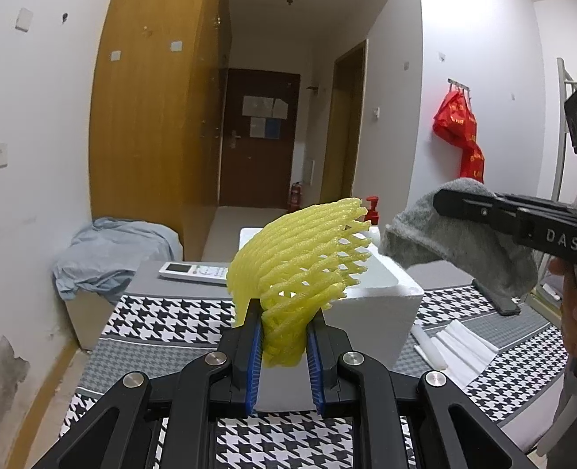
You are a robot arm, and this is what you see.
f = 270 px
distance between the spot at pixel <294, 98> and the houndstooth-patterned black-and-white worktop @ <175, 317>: 3.86 metres.
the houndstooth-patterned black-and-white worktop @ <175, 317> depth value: 0.41 metres.
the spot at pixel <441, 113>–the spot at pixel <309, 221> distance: 1.59 metres.
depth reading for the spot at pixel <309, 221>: 0.12 metres.
